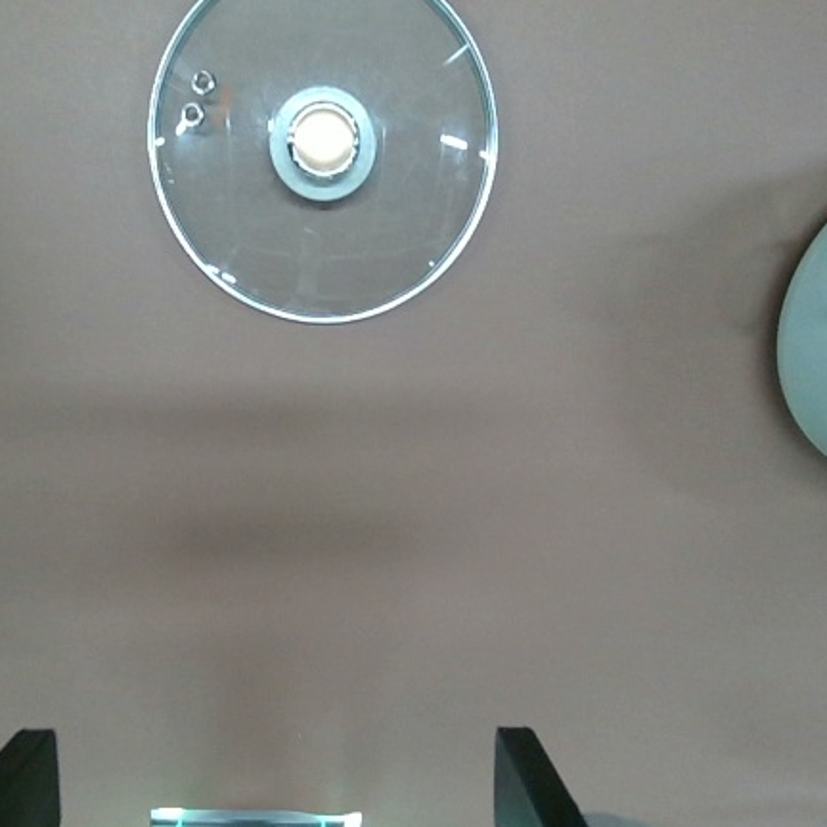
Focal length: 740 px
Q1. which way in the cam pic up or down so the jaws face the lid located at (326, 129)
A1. up

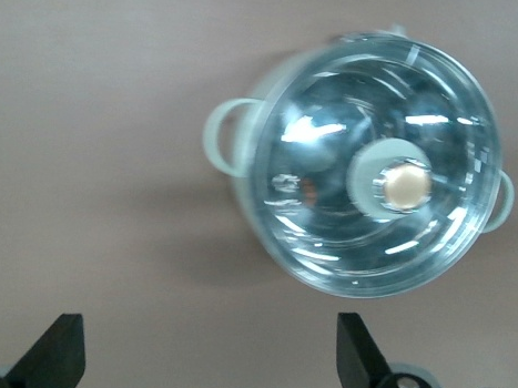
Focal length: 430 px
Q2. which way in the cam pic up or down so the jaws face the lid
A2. up

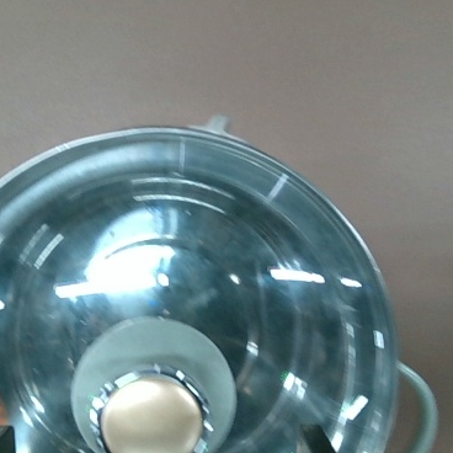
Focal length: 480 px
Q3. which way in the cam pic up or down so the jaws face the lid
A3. up

